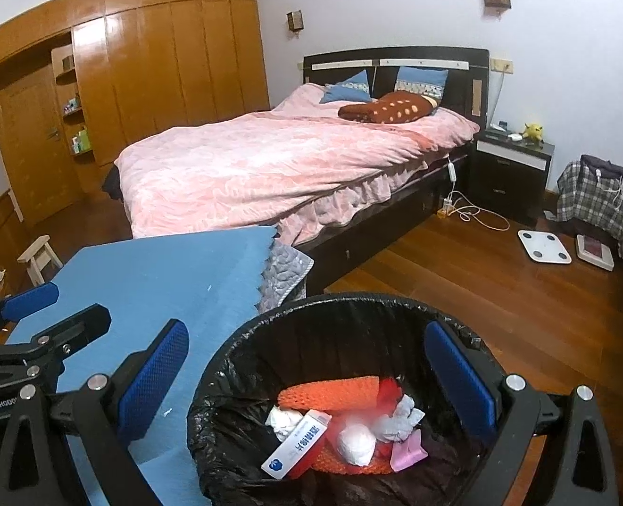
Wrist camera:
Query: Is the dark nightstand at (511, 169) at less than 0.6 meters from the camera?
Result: No
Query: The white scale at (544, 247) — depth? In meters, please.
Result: 1.179 meters
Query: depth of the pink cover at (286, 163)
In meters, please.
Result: 0.956 meters
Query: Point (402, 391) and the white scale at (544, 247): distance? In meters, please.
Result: 1.391 meters
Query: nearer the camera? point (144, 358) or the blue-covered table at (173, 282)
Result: Point (144, 358)
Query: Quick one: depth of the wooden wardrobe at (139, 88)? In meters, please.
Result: 2.325 meters
